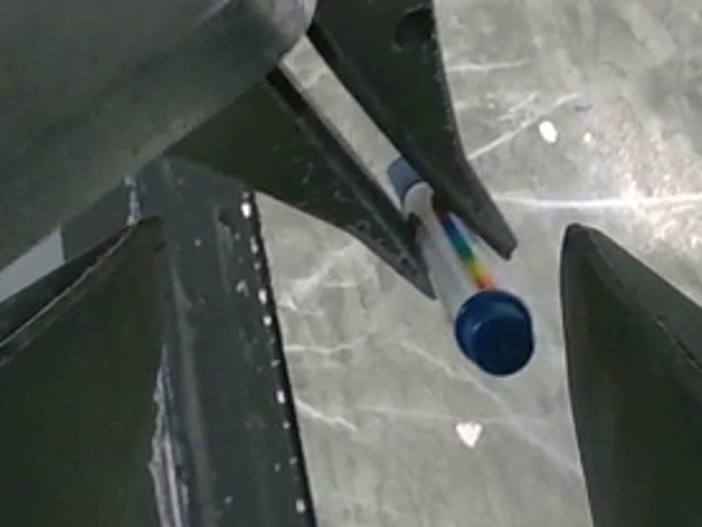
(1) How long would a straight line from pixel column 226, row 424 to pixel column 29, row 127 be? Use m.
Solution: 0.359 m
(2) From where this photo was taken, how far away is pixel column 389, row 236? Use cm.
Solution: 18.3 cm
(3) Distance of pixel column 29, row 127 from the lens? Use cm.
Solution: 6.4 cm
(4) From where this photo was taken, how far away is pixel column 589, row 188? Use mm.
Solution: 330 mm
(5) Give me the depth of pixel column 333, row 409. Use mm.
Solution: 385 mm
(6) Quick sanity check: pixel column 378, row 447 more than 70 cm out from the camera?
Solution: no
